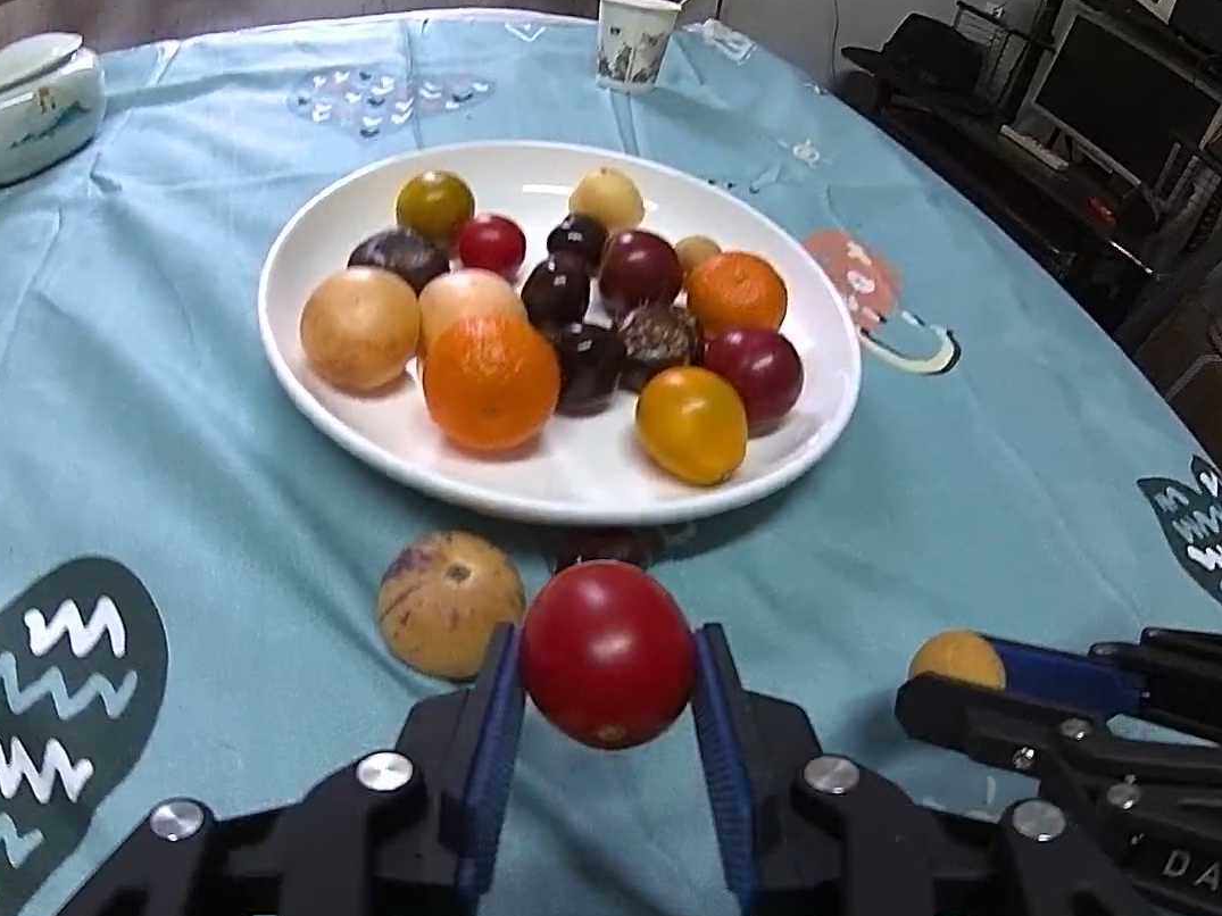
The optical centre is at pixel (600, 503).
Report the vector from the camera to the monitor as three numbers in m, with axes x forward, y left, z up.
[0.991, -1.095, 0.784]
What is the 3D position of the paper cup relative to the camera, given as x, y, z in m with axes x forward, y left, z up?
[0.510, -0.029, 0.356]
